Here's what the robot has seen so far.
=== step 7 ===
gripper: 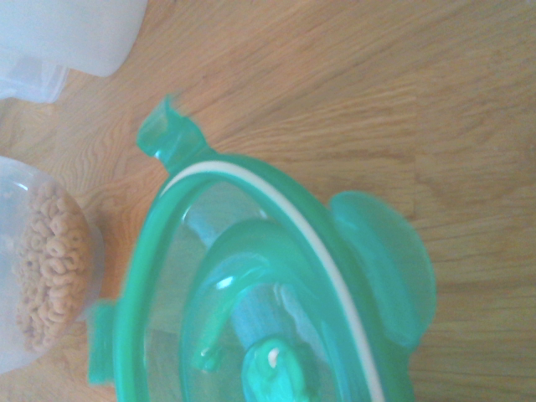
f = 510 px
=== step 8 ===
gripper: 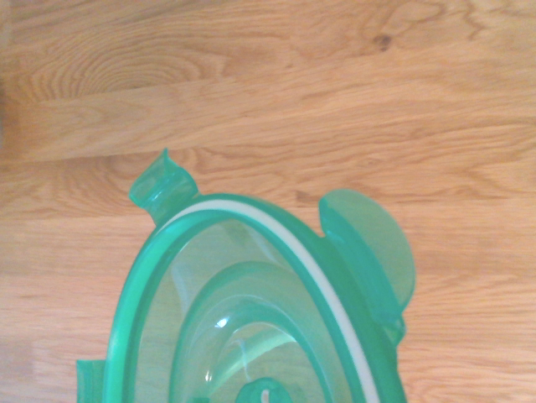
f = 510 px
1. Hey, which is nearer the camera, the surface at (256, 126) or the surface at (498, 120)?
The surface at (498, 120).
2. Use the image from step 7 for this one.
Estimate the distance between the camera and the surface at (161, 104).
0.33 m.
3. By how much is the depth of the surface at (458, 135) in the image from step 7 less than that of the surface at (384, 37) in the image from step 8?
0.17 m.
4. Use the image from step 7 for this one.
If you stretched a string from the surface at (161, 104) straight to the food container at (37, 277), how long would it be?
0.14 m.
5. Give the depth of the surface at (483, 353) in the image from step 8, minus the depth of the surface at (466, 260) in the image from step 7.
0.18 m.
